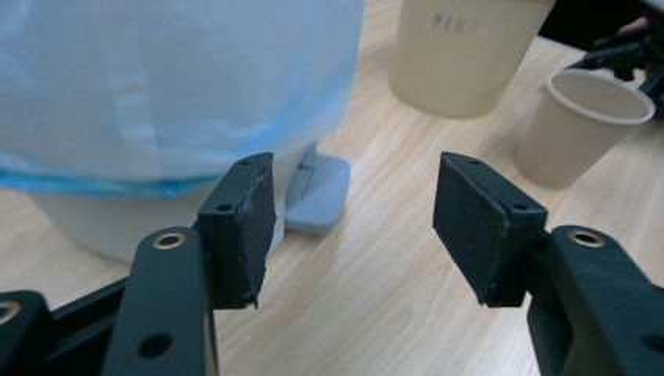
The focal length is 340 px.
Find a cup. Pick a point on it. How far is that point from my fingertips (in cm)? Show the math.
Where the fingertips would meet: pixel (362, 194), depth ≈ 11.2 cm
Cup: pixel (600, 118), depth ≈ 24.7 cm
Ahead = object depth - fingertip depth = 24.7 - 11.2 = 13.5 cm
Right of the fingertips ≈ 18.7 cm
Down from the fingertips ≈ -5.3 cm
Total distance = sqrt(ahead^2 + right^2 + down^2) = sqrt(13.5^2 + 18.7^2 + (-5.3)^2) = 23.7 cm
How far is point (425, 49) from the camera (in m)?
0.331
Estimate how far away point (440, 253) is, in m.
0.253
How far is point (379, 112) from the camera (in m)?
0.371
